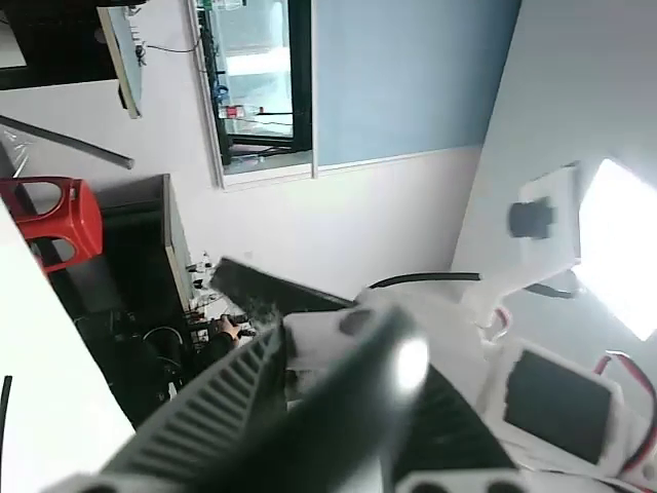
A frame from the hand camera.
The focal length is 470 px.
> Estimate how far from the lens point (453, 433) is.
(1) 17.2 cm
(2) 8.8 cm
2
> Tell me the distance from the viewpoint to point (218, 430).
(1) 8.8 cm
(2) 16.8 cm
1
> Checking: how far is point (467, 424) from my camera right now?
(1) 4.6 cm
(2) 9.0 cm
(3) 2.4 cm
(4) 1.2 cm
2
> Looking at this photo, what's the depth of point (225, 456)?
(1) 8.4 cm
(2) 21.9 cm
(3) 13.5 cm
1
